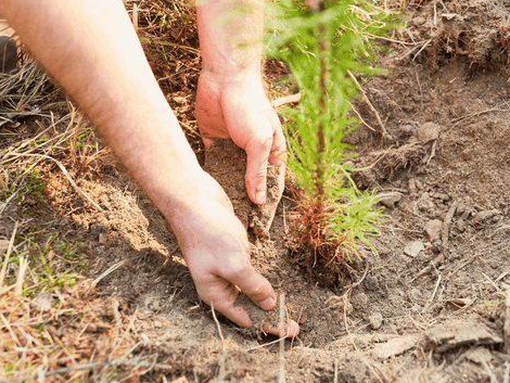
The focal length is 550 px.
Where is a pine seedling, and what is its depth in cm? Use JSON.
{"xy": [324, 103], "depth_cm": 48.1}
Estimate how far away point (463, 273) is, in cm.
62.5
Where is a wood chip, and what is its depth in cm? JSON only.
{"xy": [395, 346], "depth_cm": 54.6}
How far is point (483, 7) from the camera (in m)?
0.759
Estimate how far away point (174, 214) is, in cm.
56.7
